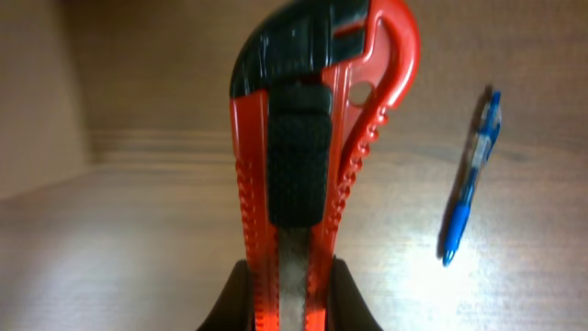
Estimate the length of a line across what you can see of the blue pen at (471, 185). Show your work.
Physical size ≈ 14.6 cm
Opposite edges: (448, 264), (499, 92)
Apparent size = √((499 - 448)² + (264 - 92)²) = 179 px
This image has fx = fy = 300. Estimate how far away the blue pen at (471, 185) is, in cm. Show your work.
Distance from the camera = focal length · physical size / apparent size = 300 · 14.6 / 179 = 24.5 cm
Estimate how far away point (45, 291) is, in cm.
28.6
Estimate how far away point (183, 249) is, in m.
0.269
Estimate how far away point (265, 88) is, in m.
0.067
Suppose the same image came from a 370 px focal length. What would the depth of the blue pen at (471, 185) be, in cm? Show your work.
Distance from the camera = focal length · physical size / apparent size = 370 · 14.6 / 179 = 30.2 cm
